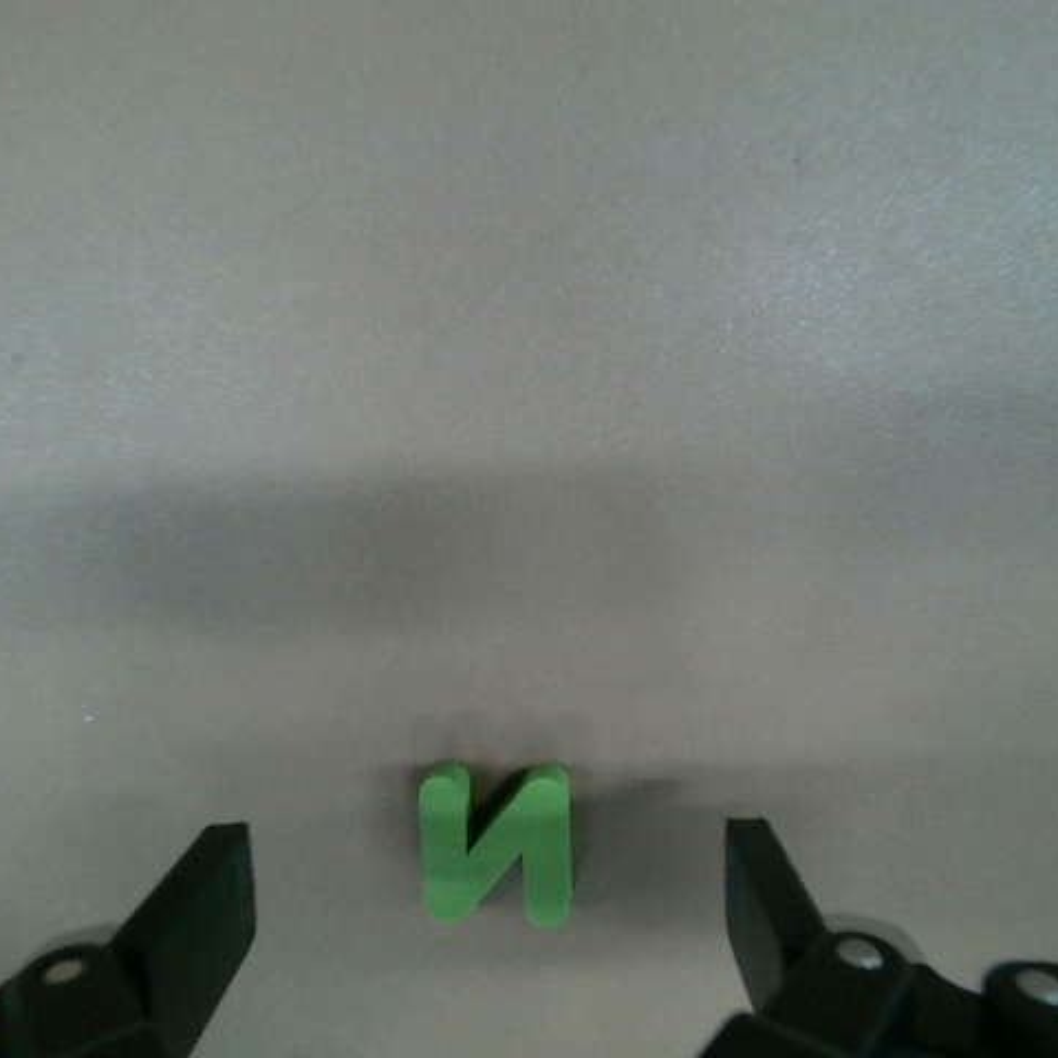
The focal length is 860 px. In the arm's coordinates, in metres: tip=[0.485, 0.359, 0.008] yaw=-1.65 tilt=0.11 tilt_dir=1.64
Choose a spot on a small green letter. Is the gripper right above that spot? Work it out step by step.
Small green letter: at (527, 832)
Going straight down, the gripper lands at: (493, 828)
Error right in the picture: about 0.007 m
Error up in the picture: about 0.000 m
Picture right, in the arm's axes = (cos(yaw), sin(yaw)) = (cos(-1.65), sin(-1.65)) = (-0.079, -0.997)
Picture up, in the arm's axes = (-sin(yaw), cos(yaw)) = (0.997, -0.079)
Move = error right * picture right + error up * picture up = 0.007 * (-0.079, -0.997) + 0.000 * (0.997, -0.079) = (-0.001, -0.007) m
Target = tip + move = (0.485, 0.359) + (-0.001, -0.007) = (0.484, 0.352) m
Distance to move = sqrt((-0.001)^2 + (-0.007)^2) = 0.007 m
Lined up (within 0.02 m)? 0.007 < 0.02, so yes
